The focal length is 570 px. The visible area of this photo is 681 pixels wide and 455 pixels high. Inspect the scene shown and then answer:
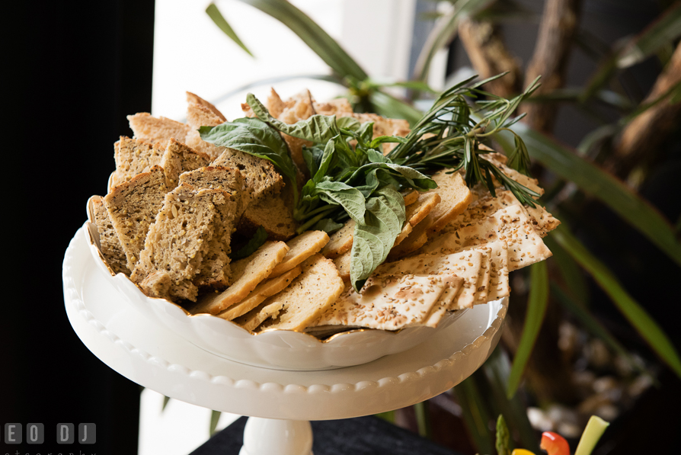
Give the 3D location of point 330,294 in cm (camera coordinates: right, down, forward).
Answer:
(-1, 5, 43)

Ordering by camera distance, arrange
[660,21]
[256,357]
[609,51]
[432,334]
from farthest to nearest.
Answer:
[609,51] > [660,21] > [432,334] > [256,357]

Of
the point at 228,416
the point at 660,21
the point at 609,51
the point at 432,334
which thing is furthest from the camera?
the point at 228,416

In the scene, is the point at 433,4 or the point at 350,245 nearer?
the point at 350,245

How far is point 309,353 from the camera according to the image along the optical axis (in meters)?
0.42

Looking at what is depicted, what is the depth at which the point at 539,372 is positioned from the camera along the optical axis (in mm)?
1497

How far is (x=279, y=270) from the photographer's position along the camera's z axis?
1.52ft

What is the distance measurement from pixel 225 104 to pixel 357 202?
1.33m

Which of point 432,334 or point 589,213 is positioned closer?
point 432,334

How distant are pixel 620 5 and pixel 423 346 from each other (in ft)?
5.04

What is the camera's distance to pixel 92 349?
453mm

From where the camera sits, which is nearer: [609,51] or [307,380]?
[307,380]

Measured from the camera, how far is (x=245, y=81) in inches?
65.3

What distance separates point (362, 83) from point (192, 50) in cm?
64

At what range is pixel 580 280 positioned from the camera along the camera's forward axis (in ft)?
4.04

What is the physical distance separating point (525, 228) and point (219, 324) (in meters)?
0.27

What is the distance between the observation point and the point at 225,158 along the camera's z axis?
0.52m

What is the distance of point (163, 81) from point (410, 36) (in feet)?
3.42

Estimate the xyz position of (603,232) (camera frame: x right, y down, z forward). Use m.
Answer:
(0.70, 0.01, 1.51)

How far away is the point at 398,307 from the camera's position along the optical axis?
42cm

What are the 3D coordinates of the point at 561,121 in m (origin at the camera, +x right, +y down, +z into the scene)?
(0.71, -0.34, 1.81)

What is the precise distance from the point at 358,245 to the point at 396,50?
5.87 feet

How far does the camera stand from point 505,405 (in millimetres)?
1020
